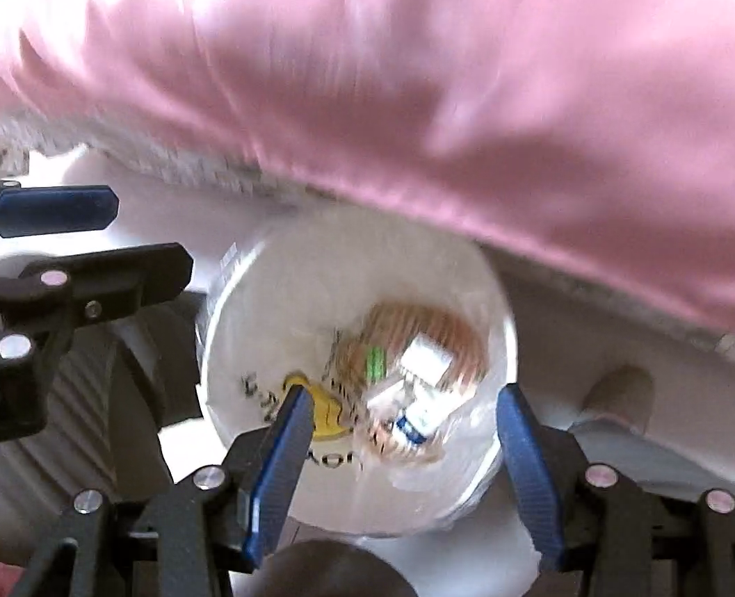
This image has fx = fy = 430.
Q: Would you say point [87, 418] lies more than 50 cm from where the camera is?
A: No
Q: Distance of point [204, 11] from the lens?
A: Roughly 13.5 cm
Q: Point [450, 137] — depth?
A: Roughly 14.6 cm
Q: Point [262, 141]: more than 30 cm from the lens or not?
A: No
Q: Which lies at a shorter distance from the camera: point [491, 156] or point [332, 241]?
A: Point [491, 156]
Q: In this image, is point [373, 73] over 31 cm away from the camera?
A: No
Q: What's the as-the-crow-flies distance from point [491, 156] to point [262, 141]?
A: Roughly 11.6 cm
